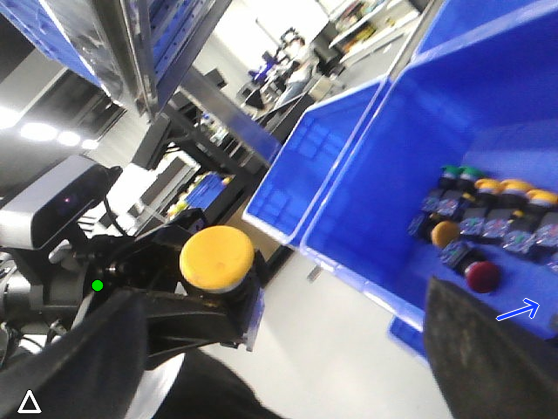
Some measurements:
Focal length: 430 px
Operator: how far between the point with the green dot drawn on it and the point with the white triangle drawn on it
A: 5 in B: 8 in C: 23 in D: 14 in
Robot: B: 8 in
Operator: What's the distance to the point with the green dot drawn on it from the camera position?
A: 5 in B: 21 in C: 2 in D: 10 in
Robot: D: 10 in
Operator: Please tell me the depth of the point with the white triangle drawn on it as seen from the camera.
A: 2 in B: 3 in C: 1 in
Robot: B: 3 in
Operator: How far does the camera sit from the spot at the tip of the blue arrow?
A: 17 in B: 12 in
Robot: A: 17 in
